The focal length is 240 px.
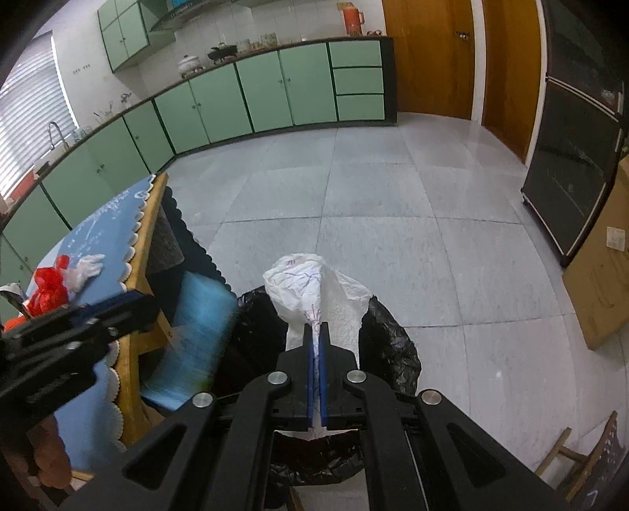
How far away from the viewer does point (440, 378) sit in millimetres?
532

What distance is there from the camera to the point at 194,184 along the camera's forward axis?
4.855 feet

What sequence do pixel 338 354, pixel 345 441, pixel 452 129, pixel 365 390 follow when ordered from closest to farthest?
pixel 365 390, pixel 338 354, pixel 345 441, pixel 452 129

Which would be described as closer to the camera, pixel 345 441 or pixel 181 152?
pixel 345 441

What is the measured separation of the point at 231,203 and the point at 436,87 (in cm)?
217.8

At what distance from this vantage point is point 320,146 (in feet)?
4.900

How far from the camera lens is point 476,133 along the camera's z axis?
1507 millimetres

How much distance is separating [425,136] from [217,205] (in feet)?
4.972

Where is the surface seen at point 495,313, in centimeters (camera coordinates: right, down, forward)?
(58.1, 14.5, 60.9)

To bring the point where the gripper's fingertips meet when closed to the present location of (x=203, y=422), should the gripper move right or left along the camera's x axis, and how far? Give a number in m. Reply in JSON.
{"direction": "left", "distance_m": 0.034}

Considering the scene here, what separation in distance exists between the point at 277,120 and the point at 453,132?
4.822 feet

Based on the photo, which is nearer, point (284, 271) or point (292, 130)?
point (284, 271)

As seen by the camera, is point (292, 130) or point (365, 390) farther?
point (292, 130)

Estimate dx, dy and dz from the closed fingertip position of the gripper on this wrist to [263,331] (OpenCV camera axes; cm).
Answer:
(-10.0, 8.6, 31.9)

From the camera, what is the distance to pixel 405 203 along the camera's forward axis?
39.01 inches

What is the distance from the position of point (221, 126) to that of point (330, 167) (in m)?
1.246

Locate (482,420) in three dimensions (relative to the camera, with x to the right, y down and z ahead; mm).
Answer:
(438, 399, 422)

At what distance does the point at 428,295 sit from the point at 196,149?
2341 mm

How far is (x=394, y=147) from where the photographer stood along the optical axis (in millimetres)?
1362

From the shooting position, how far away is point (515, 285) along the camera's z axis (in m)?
0.647

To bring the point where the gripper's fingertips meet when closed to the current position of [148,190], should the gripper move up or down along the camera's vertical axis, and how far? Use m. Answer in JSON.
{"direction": "up", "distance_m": 0.191}

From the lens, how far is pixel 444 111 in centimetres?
179.6

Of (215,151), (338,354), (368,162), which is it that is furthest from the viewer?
(215,151)

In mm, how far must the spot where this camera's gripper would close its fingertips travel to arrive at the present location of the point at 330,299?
21

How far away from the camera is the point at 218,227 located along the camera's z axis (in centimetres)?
109.2

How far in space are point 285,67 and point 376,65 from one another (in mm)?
661

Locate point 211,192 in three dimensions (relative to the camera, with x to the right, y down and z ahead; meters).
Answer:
(-0.643, -0.472, 1.347)
